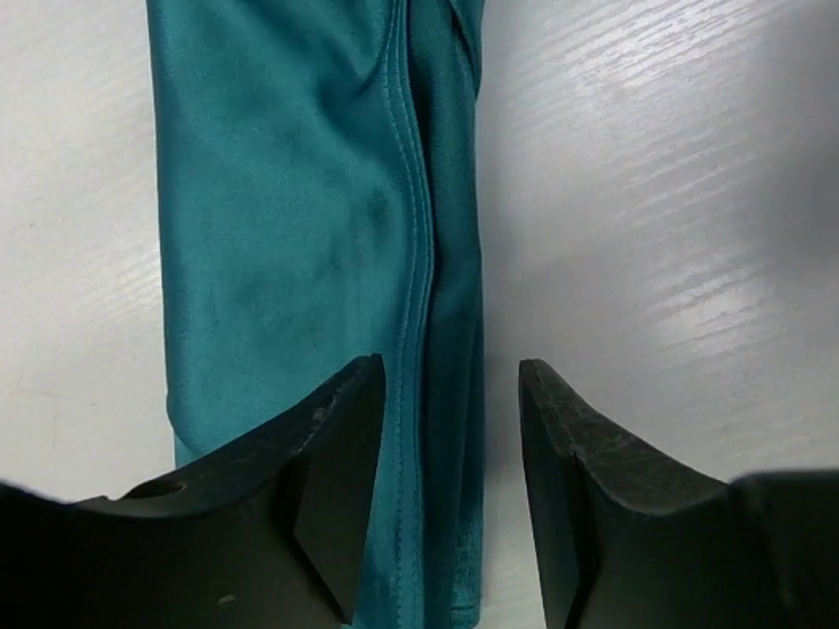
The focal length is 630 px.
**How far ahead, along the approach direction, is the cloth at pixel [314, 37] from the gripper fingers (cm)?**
6.2cm forward.

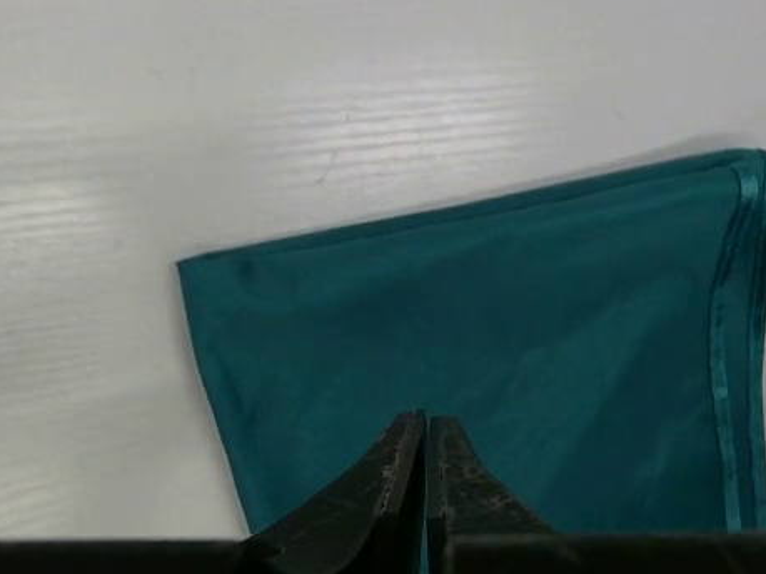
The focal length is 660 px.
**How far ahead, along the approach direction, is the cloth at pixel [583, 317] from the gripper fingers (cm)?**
10.5cm forward.

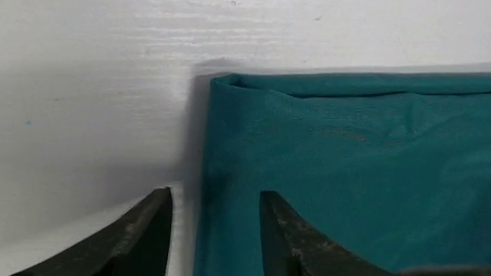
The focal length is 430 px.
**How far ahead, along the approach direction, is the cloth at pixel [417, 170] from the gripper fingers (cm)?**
4.8cm forward.

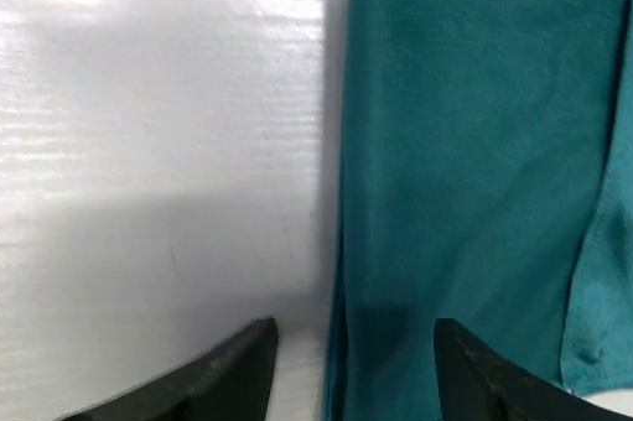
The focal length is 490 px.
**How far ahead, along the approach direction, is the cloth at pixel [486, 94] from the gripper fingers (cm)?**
5.8cm forward.

